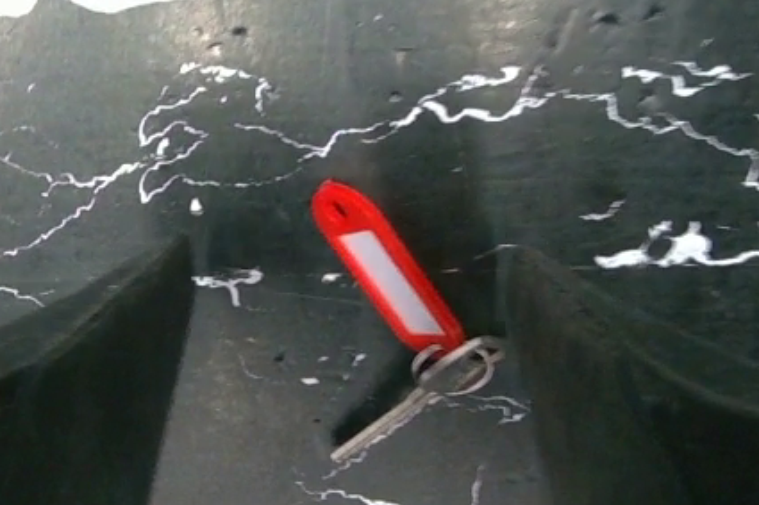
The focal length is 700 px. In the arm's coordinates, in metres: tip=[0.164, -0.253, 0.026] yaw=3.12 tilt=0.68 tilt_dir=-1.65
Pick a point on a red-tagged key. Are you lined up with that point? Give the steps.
Red-tagged key: pixel (349, 218)
Going straight down, the gripper lands at: (340, 246)
Offset right in the image: about 0.002 m
Offset up in the image: about 0.007 m
Image right, in the arm's axes = (cos(yaw), sin(yaw)) = (cos(3.12), sin(3.12)) = (-1.000, 0.022)
Image up, in the arm's axes = (-sin(yaw), cos(yaw)) = (-0.022, -1.000)
Move = offset right * image right + offset up * image up = 0.002 * (-1.000, 0.022) + 0.007 * (-0.022, -1.000) = (-0.002, -0.007) m
New position = tip + move = (0.164, -0.253) + (-0.002, -0.007) = (0.162, -0.260) m
Distance to move = sqrt((-0.002)^2 + (-0.007)^2) = 0.007 m
Lined up (within 0.02 m)? 0.007 < 0.02, so yes
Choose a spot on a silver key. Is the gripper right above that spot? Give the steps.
Silver key: pixel (459, 373)
Going straight down, the gripper lands at: (340, 246)
Offset right in the image: about 0.027 m
Offset up in the image: about -0.030 m
Image right, in the arm's axes = (cos(yaw), sin(yaw)) = (cos(3.12), sin(3.12)) = (-1.000, 0.022)
Image up, in the arm's axes = (-sin(yaw), cos(yaw)) = (-0.022, -1.000)
Move = offset right * image right + offset up * image up = 0.027 * (-1.000, 0.022) + (-0.030) * (-0.022, -1.000) = (-0.026, 0.031) m
New position = tip + move = (0.164, -0.253) + (-0.026, 0.031) = (0.138, -0.222) m
Distance to move = sqrt((-0.026)^2 + 0.031^2) = 0.040 m
Lined up (within 0.02 m)? 0.040 >= 0.02, so no
